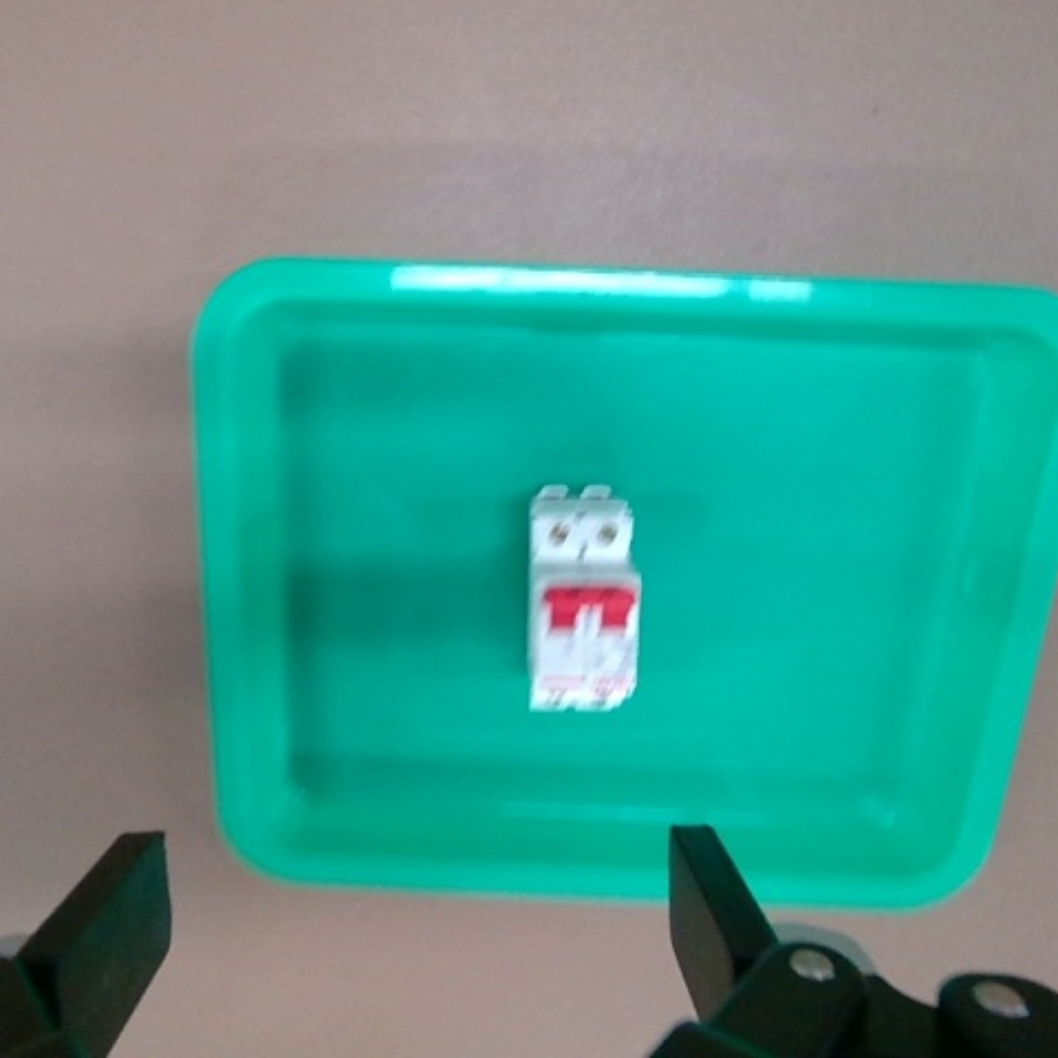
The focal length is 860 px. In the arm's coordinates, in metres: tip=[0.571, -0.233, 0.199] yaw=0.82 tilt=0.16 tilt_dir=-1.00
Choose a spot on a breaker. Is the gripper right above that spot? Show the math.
Breaker: pixel (585, 583)
Spot straight below the gripper: (462, 546)
Offset right in the image ≈ 0.045 m
Offset up in the image ≈ 0.006 m, ignoring height (the point only appears below the landing spot because of the viewpoint)
Image right, in the arm's axes = (cos(yaw), sin(yaw)) = (cos(0.82), sin(0.82)) = (0.682, 0.731)
Image up, in the arm's axes = (-sin(yaw), cos(yaw)) = (-0.731, 0.682)
Move = offset right × image right + offset up × image up = 0.045 × (0.682, 0.731) + 0.006 × (-0.731, 0.682) = (0.026, 0.037) m
New position = tip + move = (0.571, -0.233) + (0.026, 0.037) = (0.597, -0.196) m
Distance to move = √(0.026² + 0.037²) = 0.045 m
Lined up (within 0.02 m)? 0.045 ≥ 0.02, so no
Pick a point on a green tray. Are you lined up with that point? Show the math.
Green tray: pixel (845, 457)
Spot straight below the gripper: (462, 546)
Offset right in the image ≈ 0.156 m
Offset up in the image ≈ 0.038 m
Image right, in the arm's axes = (cos(yaw), sin(yaw)) = (cos(0.82), sin(0.82)) = (0.682, 0.731)
Image up, in the arm's axes = (-sin(yaw), cos(yaw)) = (-0.731, 0.682)
Move = offset right × image right + offset up × image up = 0.156 × (0.682, 0.731) + 0.038 × (-0.731, 0.682) = (0.079, 0.140) m
New position = tip + move = (0.571, -0.233) + (0.079, 0.140) = (0.650, -0.093) m
Distance to move = √(0.079² + 0.140²) = 0.161 m
Lined up (within 0.02 m)? 0.161 ≥ 0.02, so no
